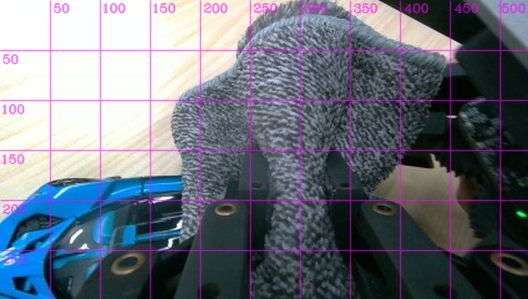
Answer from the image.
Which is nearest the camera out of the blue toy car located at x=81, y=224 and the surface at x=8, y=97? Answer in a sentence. Weighing the blue toy car located at x=81, y=224 against the surface at x=8, y=97 for camera distance, the nearer is the blue toy car located at x=81, y=224.
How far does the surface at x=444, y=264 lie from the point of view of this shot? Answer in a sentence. From where the picture was taken, the surface at x=444, y=264 is about 1.9in away.
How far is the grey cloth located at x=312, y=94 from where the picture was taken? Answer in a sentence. The camera depth at the grey cloth located at x=312, y=94 is 3.3in.
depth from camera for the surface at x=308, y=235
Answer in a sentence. Along the camera's viewing axis, the surface at x=308, y=235 is 2.7in out.
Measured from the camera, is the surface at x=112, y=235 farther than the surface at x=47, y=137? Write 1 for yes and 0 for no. 0
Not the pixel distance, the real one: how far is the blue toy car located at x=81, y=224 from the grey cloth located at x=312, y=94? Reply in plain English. Straight-line distance, the blue toy car located at x=81, y=224 to the grey cloth located at x=312, y=94: 4.1in.
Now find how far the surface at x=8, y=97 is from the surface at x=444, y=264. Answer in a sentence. The distance separating the surface at x=444, y=264 and the surface at x=8, y=97 is roughly 8.9in.
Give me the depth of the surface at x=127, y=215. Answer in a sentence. The surface at x=127, y=215 has a depth from the camera of 4.4in.
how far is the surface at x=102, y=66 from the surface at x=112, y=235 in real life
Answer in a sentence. In the real scene, the surface at x=112, y=235 and the surface at x=102, y=66 are separated by 5.2in, point to point.
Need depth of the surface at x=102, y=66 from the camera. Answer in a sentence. From where the picture was taken, the surface at x=102, y=66 is about 7.3in away.
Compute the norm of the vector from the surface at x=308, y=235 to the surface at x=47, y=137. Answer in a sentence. Going straight from the surface at x=308, y=235 to the surface at x=47, y=137 covers 6.3in.
